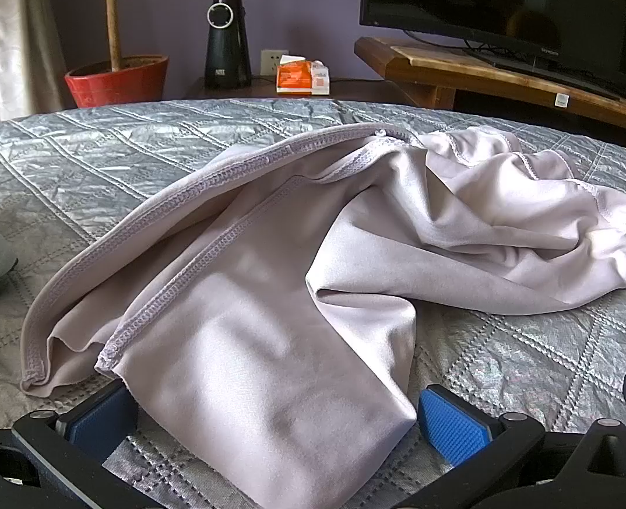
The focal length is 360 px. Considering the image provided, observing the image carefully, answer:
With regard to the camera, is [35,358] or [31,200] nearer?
[35,358]

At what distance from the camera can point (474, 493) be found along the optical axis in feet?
0.193

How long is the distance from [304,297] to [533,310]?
13.0 centimetres

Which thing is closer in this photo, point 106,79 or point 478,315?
point 478,315

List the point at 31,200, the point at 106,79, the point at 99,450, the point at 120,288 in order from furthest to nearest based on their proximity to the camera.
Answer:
the point at 106,79 → the point at 31,200 → the point at 120,288 → the point at 99,450

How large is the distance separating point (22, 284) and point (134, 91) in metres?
0.581

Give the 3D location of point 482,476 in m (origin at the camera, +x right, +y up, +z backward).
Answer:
(0.039, -0.048, -0.064)

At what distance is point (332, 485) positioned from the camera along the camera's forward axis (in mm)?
99

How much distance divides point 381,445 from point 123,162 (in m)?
0.303

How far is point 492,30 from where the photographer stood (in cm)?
74.1

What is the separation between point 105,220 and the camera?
22.3cm

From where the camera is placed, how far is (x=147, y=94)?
63.1 cm

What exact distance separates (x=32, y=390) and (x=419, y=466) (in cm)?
16.2

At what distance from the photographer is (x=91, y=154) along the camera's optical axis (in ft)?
0.996

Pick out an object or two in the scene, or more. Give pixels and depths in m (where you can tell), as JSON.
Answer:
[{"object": "pale lilac garment", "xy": [282, 273]}, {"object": "orange box", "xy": [303, 77], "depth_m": 0.747}, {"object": "red plant pot", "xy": [116, 80], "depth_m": 0.571}, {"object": "black speaker", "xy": [227, 42], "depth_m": 0.729}, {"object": "silver quilted bed", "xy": [108, 156], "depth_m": 0.299}]

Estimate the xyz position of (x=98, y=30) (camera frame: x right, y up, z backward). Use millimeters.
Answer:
(-668, 754, -873)

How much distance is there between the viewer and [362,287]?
0.158 metres

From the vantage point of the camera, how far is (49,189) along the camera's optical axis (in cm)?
25.3
